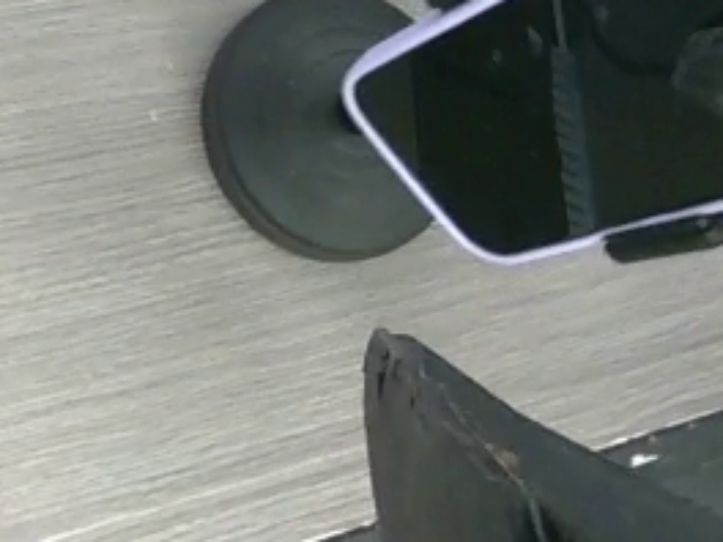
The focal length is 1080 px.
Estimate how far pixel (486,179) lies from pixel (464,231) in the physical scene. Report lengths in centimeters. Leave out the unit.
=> 2.6
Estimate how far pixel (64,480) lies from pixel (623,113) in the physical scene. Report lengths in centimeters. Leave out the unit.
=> 23.0
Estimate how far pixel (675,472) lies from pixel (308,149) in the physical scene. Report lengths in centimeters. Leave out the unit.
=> 22.5
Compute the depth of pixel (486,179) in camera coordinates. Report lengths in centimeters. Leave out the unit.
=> 31.4
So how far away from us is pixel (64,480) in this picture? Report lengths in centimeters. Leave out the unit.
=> 37.8
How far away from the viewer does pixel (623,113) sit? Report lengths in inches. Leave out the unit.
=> 10.7
